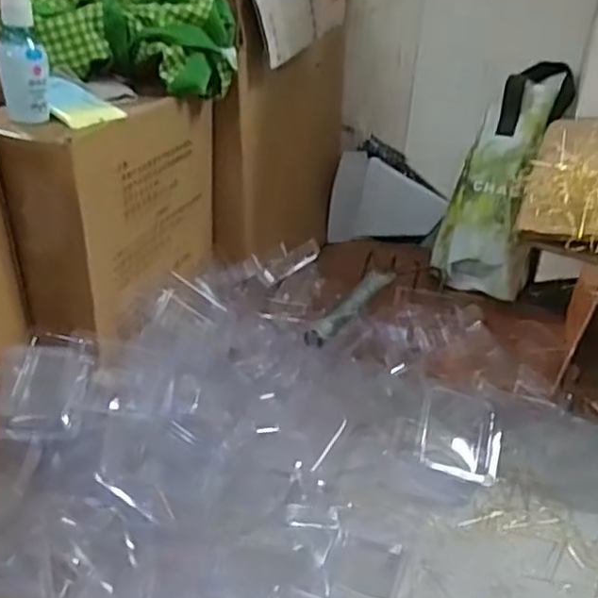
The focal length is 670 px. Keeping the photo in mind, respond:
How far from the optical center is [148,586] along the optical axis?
0.478 metres

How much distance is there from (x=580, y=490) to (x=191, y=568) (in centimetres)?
36.2

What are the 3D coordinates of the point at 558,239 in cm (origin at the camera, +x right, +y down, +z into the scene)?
(22.2, -5.1, 57.3)

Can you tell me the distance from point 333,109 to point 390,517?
2.264 ft

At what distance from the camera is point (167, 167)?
719 mm

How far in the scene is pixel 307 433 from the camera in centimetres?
61.9

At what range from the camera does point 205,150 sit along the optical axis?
2.605 ft

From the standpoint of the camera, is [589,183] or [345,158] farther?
[345,158]

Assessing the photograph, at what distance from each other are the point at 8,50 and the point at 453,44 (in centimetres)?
67.4

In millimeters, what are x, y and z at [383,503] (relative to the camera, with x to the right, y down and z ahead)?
(73, 175, 562)

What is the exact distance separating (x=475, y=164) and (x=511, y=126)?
0.066m

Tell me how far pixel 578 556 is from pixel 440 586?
0.125 m

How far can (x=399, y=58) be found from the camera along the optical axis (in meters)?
1.056

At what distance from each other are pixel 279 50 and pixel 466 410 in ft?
1.511

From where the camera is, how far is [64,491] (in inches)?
21.52

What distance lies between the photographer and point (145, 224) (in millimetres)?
692

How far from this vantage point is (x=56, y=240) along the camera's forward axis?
23.24 inches

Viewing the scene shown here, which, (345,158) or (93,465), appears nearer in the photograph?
(93,465)

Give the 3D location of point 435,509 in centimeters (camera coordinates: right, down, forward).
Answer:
(11.8, 18.2, 56.4)

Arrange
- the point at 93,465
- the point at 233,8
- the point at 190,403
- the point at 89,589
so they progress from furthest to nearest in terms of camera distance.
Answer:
the point at 233,8 > the point at 190,403 > the point at 93,465 > the point at 89,589

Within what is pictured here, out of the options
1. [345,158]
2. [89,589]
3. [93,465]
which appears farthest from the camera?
[345,158]

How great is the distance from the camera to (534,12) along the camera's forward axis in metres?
0.945

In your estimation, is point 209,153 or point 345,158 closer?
point 209,153
